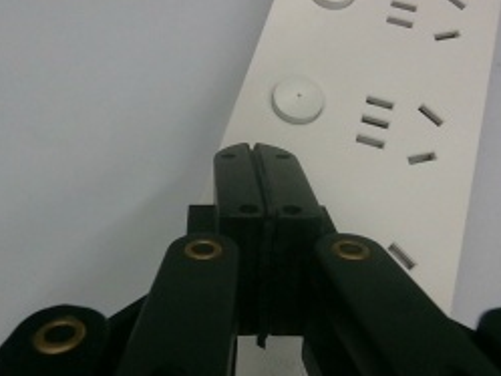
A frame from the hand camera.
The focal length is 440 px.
### will need to grip the round switch button, how wide is it
Report lengths in cm. Just the number.
1.5

### What's the range from the camera to the strip, in cm? Just the number.
12.4

